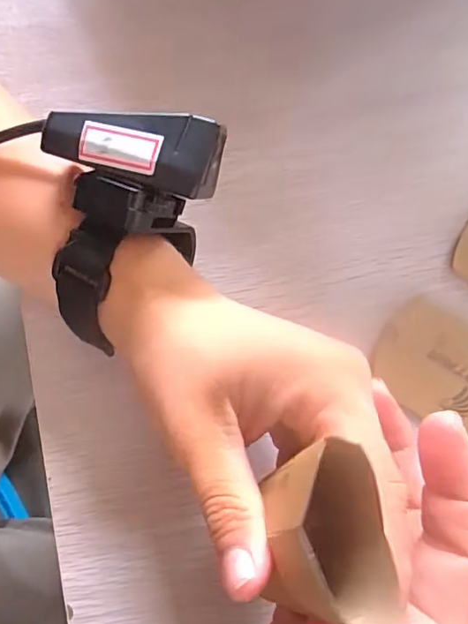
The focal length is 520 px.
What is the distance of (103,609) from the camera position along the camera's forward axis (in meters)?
0.231

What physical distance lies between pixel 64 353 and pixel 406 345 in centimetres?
18.4

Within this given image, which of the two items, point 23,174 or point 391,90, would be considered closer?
point 23,174

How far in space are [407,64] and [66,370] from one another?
0.278 metres

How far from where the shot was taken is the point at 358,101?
350mm

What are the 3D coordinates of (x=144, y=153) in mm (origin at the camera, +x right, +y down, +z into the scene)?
(-38, -59, 203)

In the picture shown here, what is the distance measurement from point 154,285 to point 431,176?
0.201 meters

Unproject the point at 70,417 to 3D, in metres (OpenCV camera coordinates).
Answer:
(-0.090, 0.058, 0.259)

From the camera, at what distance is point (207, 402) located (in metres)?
0.183

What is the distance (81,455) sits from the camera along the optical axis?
9.96 inches

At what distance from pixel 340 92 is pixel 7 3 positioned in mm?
218

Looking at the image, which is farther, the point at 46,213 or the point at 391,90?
the point at 391,90

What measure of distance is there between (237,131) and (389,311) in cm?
13.7

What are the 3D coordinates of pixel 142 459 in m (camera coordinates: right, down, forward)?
(-0.051, 0.079, 0.258)

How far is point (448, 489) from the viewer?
17.4 centimetres

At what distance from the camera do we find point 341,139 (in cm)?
34.0

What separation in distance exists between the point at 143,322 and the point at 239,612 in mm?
152

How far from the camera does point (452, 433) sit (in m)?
0.175

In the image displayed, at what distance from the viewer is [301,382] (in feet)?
0.571

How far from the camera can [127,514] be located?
24.8cm
